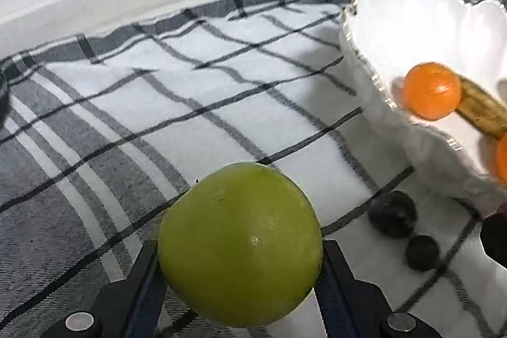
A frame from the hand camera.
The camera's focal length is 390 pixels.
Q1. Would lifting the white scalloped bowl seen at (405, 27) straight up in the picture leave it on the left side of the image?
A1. No

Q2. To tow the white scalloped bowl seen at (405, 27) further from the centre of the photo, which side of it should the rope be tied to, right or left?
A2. Right

